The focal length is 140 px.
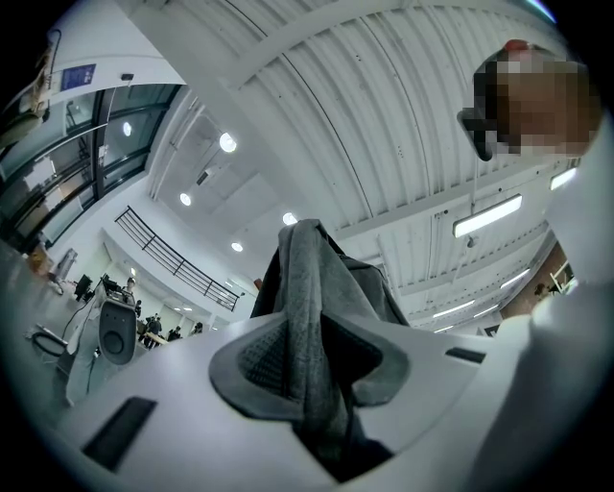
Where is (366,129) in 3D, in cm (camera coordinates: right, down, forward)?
(57.1, -111.5, 112.7)

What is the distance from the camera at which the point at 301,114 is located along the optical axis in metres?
1.107

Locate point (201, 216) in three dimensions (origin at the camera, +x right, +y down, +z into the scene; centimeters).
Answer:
(-439.3, -116.5, 520.4)

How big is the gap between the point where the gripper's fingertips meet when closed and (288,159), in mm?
1585

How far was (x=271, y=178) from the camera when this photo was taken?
4.572 ft

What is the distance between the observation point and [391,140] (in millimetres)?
1156

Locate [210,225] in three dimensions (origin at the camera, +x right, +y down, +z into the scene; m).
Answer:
(-4.043, -0.807, 5.367)

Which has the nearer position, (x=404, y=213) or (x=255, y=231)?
(x=404, y=213)

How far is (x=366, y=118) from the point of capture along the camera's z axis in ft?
3.475

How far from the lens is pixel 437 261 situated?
227.5cm

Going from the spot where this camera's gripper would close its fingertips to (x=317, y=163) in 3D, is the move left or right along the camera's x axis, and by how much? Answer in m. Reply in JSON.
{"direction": "right", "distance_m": 0.092}

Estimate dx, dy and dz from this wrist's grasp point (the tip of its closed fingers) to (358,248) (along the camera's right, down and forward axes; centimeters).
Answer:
(80.0, 0.5, 213.8)

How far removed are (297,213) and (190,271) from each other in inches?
273.03

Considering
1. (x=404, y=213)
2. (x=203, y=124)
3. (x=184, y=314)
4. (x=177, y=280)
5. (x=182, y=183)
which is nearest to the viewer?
(x=404, y=213)

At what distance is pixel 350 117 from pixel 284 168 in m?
0.811

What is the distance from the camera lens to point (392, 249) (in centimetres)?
218.4

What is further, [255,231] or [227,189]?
[255,231]

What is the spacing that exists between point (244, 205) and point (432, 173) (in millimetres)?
4770

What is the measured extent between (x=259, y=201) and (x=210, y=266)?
15.733 ft

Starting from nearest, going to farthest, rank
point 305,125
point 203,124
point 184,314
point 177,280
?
point 305,125
point 203,124
point 177,280
point 184,314

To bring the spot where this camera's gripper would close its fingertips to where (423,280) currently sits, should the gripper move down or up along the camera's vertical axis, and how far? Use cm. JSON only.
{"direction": "down", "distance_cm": 74.1}

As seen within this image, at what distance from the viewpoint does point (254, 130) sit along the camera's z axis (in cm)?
105.5

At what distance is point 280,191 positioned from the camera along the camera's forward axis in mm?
1506

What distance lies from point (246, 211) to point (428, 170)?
4.836 meters

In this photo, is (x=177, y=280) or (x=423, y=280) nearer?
(x=423, y=280)

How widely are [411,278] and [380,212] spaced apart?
1934mm

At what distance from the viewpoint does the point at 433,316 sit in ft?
12.237
